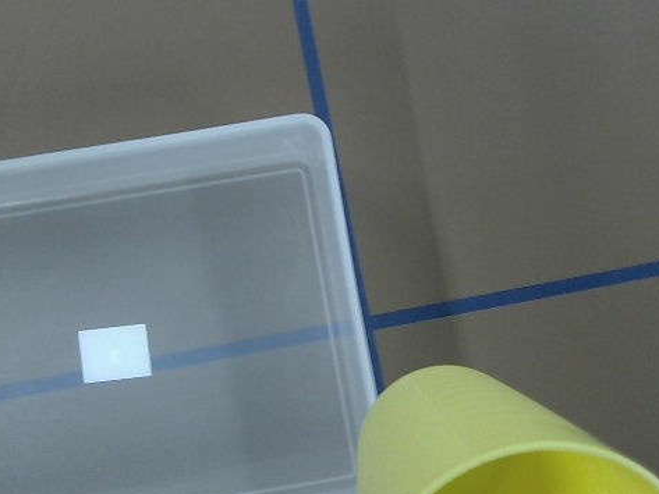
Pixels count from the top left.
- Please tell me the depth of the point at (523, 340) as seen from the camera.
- It's about 0.443 m away.
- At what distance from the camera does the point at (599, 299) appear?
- It's 0.445 m away.
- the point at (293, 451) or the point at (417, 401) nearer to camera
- Should be the point at (417, 401).
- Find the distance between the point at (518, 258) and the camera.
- Close to 0.443 m.
